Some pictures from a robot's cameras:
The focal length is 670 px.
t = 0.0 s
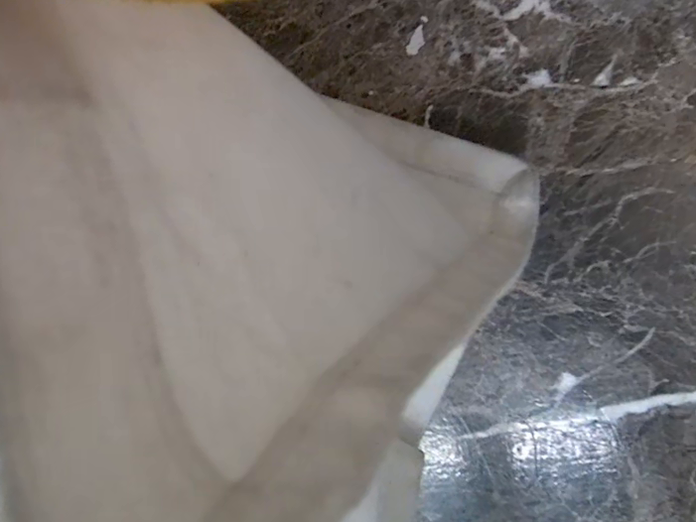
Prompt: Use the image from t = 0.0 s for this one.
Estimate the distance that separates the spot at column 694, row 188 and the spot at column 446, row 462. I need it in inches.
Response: 5.5

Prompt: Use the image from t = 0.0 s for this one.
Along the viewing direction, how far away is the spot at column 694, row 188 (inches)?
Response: 10.9

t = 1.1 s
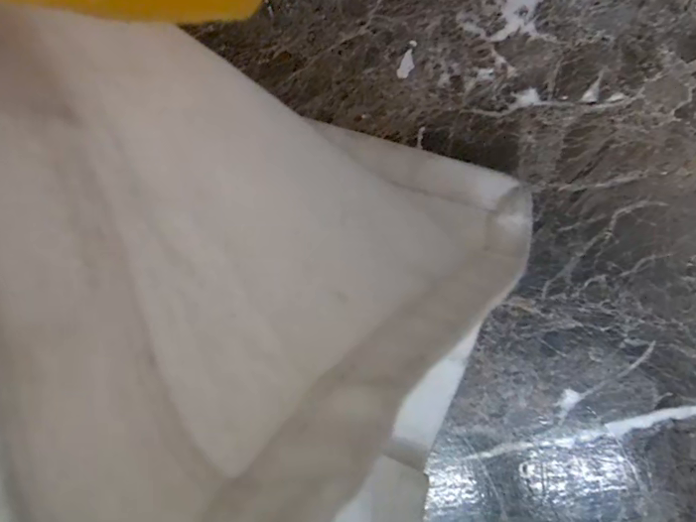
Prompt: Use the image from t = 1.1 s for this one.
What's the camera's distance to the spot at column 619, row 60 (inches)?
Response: 10.8

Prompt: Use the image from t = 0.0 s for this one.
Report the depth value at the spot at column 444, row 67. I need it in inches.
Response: 10.8

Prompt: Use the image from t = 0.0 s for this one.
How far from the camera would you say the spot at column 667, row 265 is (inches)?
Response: 11.1

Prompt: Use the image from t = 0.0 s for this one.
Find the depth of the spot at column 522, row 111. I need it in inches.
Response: 10.9

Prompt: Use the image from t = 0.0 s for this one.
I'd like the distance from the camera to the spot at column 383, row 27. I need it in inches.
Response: 10.8

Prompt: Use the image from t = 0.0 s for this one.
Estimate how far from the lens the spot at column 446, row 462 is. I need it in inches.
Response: 11.8

